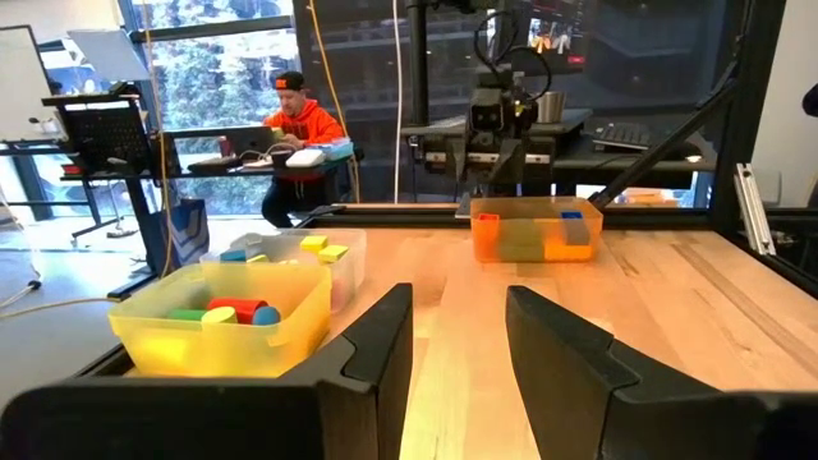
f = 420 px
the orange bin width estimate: 179 mm.
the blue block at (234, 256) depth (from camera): 525 mm.
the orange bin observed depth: 586 mm.
